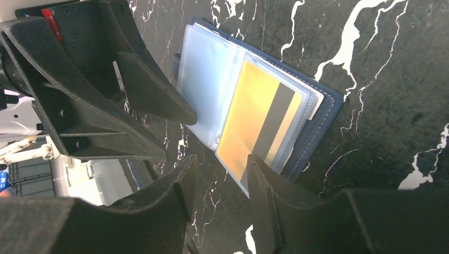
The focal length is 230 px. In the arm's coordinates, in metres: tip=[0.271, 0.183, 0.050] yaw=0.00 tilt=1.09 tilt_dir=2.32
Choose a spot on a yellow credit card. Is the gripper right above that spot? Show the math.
Yellow credit card: at (266, 103)
Spot straight below the gripper: (263, 148)
Gap right in the image: about 0.013 m
Gap up in the image: about 0.035 m
Image right, in the arm's axes = (cos(yaw), sin(yaw)) = (cos(0.00), sin(0.00)) = (1.000, 0.000)
Image up, in the arm's axes = (-sin(yaw), cos(yaw)) = (0.000, 1.000)
Move = gap right * image right + gap up * image up = 0.013 * (1.000, 0.000) + 0.035 * (0.000, 1.000) = (0.013, 0.035) m
New position = tip + move = (0.271, 0.183) + (0.013, 0.035) = (0.284, 0.218) m
Distance to move = sqrt(0.013^2 + 0.035^2) = 0.037 m
Lined up (within 0.02 m)? 0.037 >= 0.02, so no
